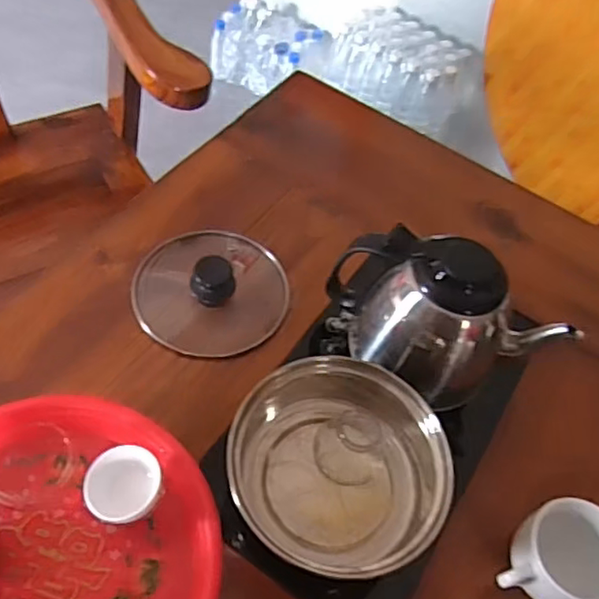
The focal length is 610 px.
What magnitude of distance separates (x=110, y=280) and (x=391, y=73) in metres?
1.176

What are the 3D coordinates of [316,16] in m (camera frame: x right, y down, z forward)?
(0.053, -0.878, 1.892)

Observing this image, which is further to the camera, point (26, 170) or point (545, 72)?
point (545, 72)

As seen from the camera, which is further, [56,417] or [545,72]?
[545,72]

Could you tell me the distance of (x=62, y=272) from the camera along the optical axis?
0.608 m

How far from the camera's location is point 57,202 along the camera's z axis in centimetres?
110.0

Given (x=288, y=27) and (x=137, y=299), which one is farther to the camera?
(x=288, y=27)

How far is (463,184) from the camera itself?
2.420 feet

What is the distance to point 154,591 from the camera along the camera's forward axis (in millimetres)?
456

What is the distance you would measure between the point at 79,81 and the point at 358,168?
1.713m

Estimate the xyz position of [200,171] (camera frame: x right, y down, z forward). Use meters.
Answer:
(-0.117, -0.151, 0.721)

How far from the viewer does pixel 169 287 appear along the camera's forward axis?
2.013ft

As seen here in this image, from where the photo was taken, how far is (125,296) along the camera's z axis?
23.62 inches

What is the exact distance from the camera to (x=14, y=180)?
1.141 m

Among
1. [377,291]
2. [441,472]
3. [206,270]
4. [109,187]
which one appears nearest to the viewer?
[441,472]

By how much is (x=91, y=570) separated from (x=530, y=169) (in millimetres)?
1517

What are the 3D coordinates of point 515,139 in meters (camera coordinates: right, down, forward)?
(0.574, -0.424, 1.621)

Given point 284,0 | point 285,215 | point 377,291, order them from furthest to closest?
point 284,0 → point 285,215 → point 377,291

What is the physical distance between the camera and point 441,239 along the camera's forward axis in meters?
0.496

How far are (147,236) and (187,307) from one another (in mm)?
101

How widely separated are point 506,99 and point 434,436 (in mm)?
1347

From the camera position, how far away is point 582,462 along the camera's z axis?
550 mm

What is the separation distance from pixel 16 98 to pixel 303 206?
1.623 meters
